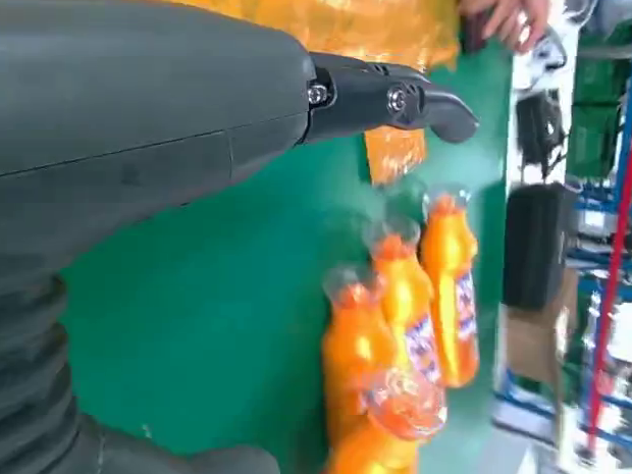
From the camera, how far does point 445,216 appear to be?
512 mm

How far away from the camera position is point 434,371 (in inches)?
19.66

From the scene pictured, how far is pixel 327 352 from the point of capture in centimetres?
41.7

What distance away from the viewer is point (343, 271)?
0.435m

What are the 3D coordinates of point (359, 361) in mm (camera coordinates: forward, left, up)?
(400, -41, -114)

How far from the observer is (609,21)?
1616 mm

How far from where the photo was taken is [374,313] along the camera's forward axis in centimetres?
41.3

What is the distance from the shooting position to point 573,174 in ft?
6.160

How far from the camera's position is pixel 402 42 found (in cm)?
45.8

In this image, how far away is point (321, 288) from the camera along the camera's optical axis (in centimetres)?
42.9

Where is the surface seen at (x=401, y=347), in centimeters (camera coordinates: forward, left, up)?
(45.3, -9.0, -11.6)
